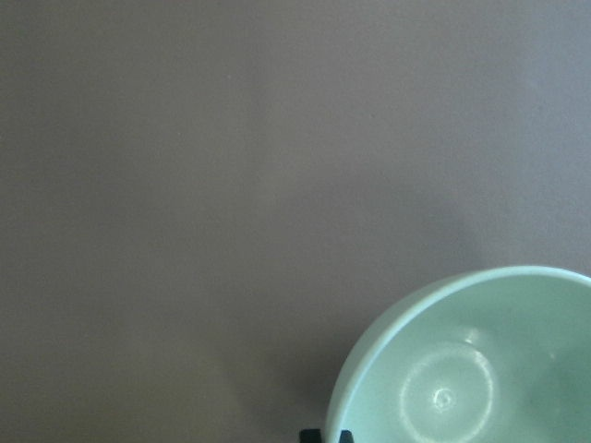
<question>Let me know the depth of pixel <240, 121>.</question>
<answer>around 19.2 cm</answer>
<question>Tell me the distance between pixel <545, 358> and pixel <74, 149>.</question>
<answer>around 21.9 cm</answer>
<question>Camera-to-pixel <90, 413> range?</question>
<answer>around 18.9 cm</answer>
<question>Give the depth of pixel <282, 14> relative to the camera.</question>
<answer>around 19.2 cm</answer>
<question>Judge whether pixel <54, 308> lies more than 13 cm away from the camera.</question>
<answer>yes</answer>
